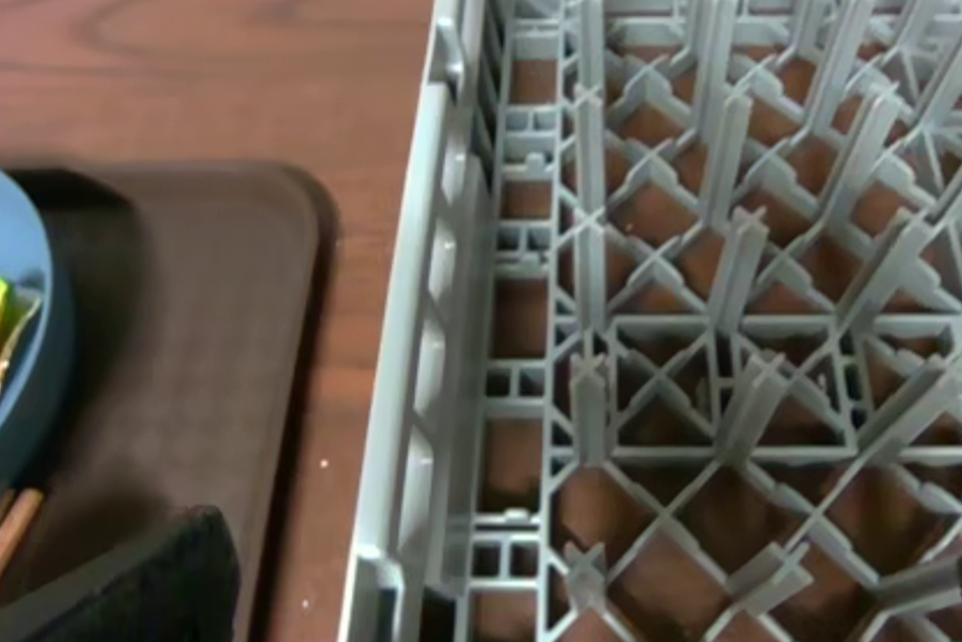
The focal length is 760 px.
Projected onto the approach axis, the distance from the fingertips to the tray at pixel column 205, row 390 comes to 19.4 centimetres.
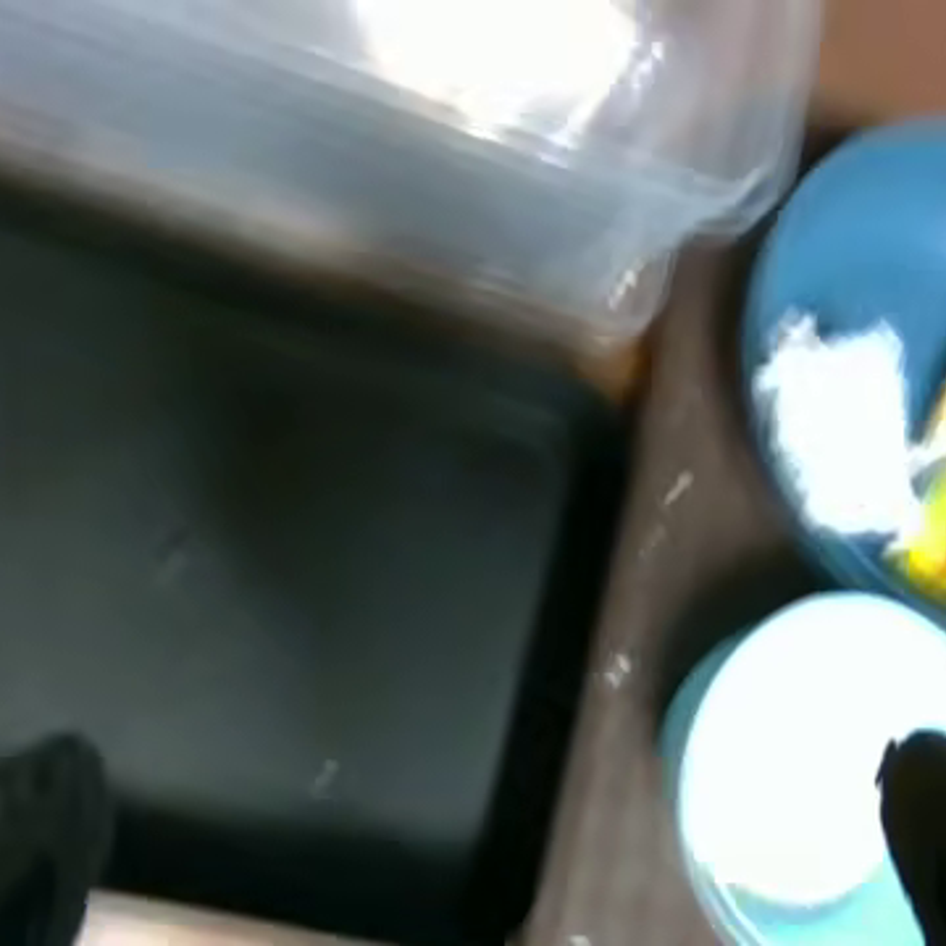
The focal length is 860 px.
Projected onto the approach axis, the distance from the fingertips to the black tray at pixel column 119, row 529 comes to 16.6 centimetres.
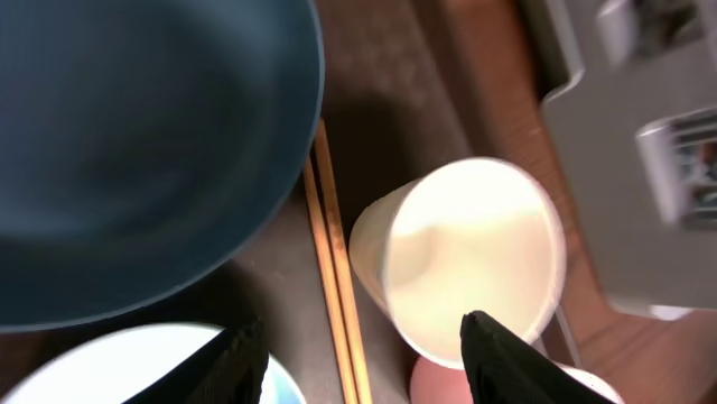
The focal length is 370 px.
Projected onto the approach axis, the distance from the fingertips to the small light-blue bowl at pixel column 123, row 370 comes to 3.6 centimetres.
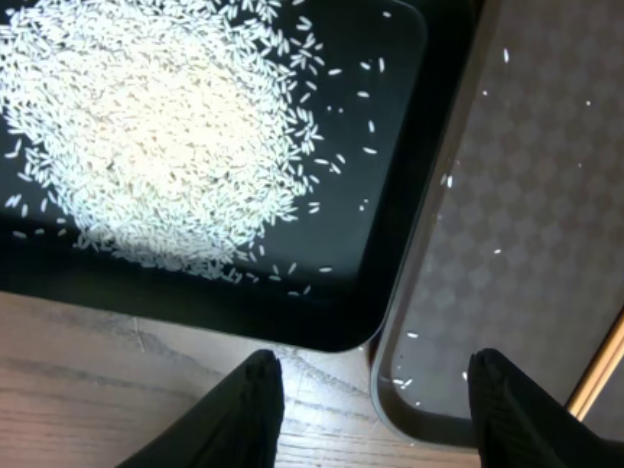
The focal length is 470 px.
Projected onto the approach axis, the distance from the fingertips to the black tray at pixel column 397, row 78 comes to 17.9 centimetres.
